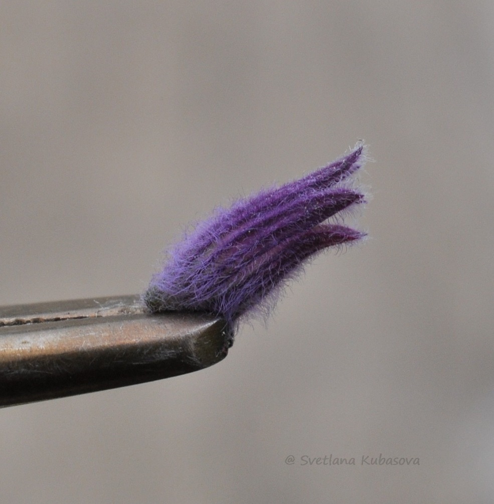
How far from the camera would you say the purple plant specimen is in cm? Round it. That's 3 cm.
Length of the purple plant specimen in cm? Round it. around 1 cm
